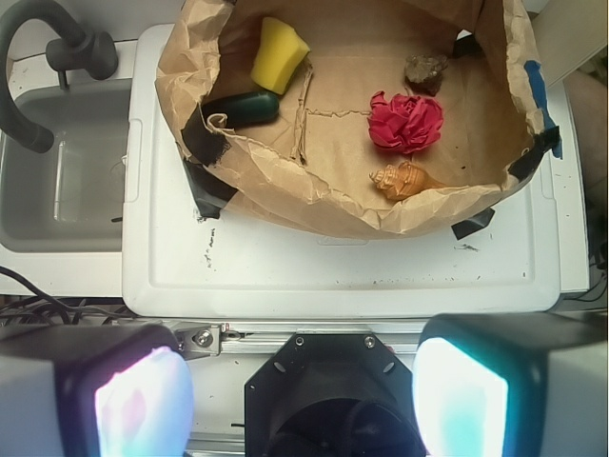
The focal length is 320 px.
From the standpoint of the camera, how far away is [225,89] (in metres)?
0.303

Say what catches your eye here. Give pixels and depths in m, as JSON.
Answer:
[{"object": "white lid", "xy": [332, 272], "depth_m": 0.293}, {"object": "grey sink", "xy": [66, 182], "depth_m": 0.348}, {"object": "shell", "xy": [404, 179], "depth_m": 0.259}]

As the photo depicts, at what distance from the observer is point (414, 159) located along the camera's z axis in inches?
11.20

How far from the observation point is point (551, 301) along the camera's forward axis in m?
0.284

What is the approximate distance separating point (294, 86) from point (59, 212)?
0.296 metres

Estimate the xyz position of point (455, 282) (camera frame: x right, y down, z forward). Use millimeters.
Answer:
(155, 46, 288)

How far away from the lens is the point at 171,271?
299mm

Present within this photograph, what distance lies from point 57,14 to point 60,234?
222mm

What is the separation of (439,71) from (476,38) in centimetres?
3.9

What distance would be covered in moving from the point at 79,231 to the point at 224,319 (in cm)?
19.6

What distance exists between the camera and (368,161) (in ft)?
0.949

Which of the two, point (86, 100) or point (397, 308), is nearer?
point (397, 308)

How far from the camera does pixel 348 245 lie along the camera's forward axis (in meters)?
0.295

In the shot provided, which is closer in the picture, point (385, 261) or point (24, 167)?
point (385, 261)

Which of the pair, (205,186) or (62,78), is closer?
(205,186)

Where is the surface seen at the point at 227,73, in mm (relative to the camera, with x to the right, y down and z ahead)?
(-61, -157, 304)

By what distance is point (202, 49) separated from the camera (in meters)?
0.201

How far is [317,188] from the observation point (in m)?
0.169
